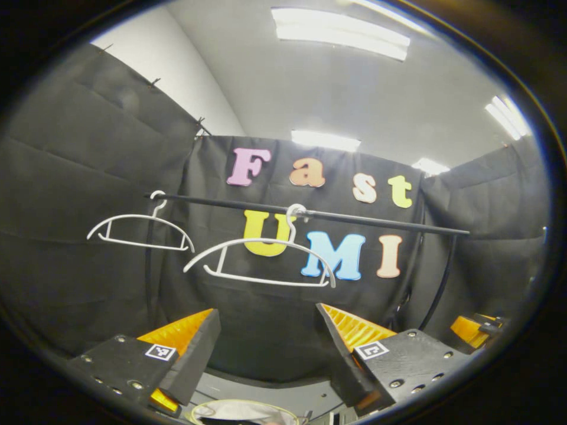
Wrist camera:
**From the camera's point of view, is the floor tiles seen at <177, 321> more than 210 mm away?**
Not found

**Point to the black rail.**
<312, 213>

